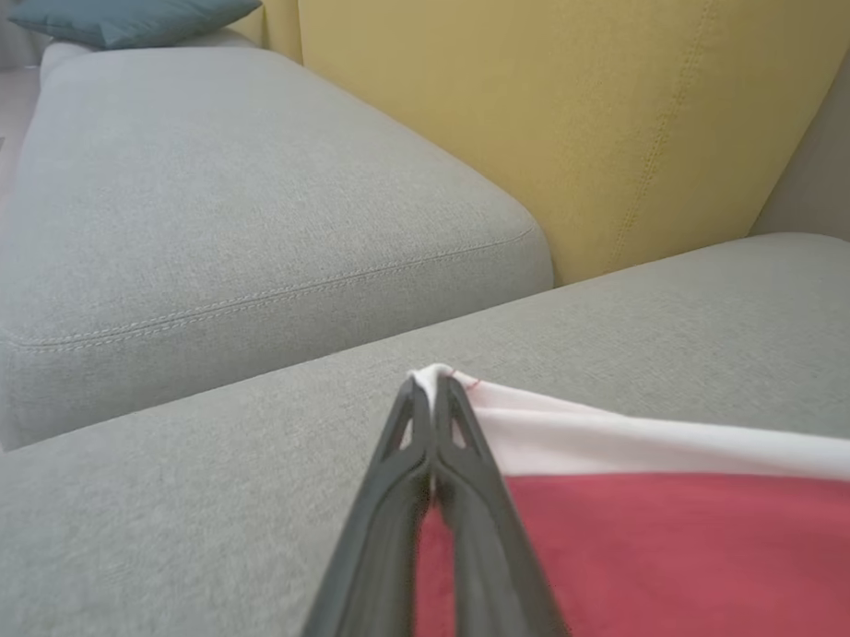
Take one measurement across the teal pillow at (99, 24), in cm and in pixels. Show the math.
Physical size ≈ 52.9 cm
Edges: (17, 24), (227, 24)
Size in the image = 227 − 17 = 210 px
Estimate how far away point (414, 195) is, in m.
0.49
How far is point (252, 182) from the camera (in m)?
0.46
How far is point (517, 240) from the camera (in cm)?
49.9
